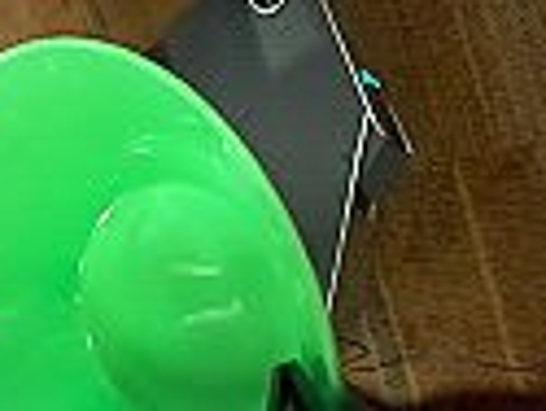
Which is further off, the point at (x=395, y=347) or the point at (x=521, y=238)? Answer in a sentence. The point at (x=395, y=347) is more distant.
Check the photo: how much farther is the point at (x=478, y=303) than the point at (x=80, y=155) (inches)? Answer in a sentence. The point at (x=478, y=303) is 23.8 in farther back.
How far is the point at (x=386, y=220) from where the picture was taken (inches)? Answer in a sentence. The depth is 31.2 in.
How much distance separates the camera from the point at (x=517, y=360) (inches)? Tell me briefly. Somewhere near 30.0 in.
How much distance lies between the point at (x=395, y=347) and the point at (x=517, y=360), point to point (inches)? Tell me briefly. Best guess: 8.3 in.
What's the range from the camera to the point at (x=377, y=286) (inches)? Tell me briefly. Around 32.5 in.
